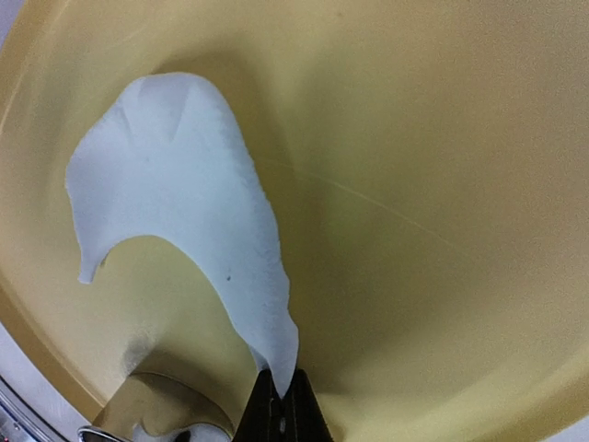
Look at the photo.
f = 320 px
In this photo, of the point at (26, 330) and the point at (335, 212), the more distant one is the point at (26, 330).
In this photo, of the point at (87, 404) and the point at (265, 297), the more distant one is the point at (87, 404).
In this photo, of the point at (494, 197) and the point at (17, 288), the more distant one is the point at (17, 288).
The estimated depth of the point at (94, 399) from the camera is 13.7 centimetres.
